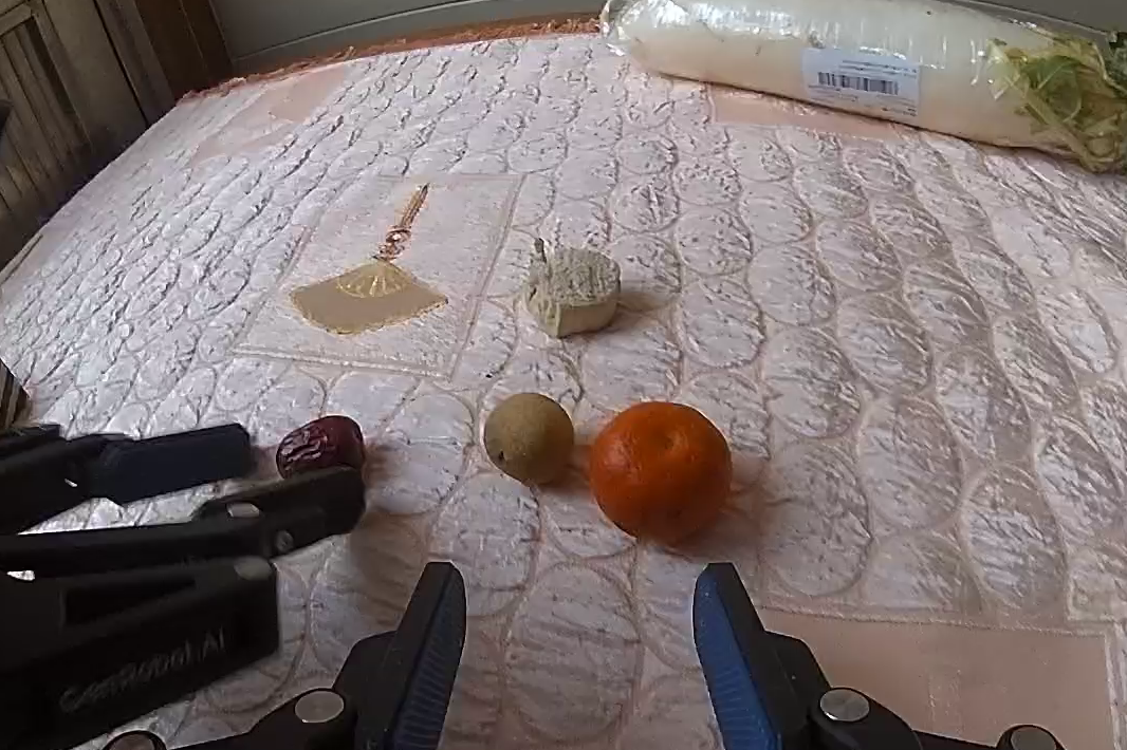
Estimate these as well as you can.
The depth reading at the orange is 146 mm.
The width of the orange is 34 mm.
